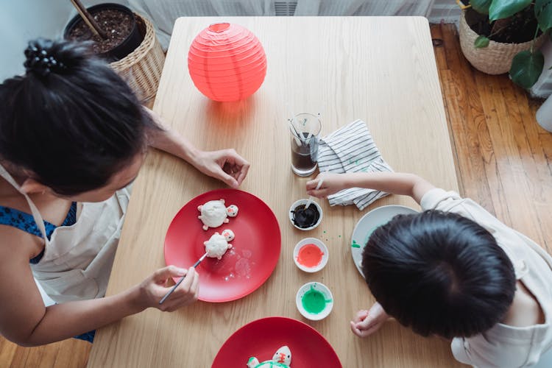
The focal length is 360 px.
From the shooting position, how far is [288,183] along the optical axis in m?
1.00

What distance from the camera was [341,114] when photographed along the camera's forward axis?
1.09 meters

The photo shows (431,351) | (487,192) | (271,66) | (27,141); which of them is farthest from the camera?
(487,192)

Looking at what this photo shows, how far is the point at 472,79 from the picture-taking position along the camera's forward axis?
2.13m

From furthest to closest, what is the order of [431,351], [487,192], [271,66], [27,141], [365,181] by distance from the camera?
[487,192] > [271,66] > [365,181] > [431,351] > [27,141]

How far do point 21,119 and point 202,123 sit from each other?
21.5 inches

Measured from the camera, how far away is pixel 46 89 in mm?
616

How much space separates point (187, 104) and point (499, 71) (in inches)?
72.2

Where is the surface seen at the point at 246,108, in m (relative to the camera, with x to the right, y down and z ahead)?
(-0.09, -0.24, 1.13)

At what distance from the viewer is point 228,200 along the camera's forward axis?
986 millimetres

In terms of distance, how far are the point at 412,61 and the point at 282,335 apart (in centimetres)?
93

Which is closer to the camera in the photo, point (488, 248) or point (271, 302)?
point (488, 248)

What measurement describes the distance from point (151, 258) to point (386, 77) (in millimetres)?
880

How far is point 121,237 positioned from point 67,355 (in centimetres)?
94

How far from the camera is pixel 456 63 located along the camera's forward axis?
219 centimetres

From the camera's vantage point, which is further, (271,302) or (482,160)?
(482,160)

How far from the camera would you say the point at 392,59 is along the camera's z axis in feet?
3.86

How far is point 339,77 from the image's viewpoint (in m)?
1.15

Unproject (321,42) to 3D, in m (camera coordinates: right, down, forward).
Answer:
(0.15, -0.48, 1.21)

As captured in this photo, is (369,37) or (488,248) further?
(369,37)

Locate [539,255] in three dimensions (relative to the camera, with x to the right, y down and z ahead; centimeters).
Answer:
(60, 16, 82)

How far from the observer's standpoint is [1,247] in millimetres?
757

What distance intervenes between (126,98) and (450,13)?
2.29 metres
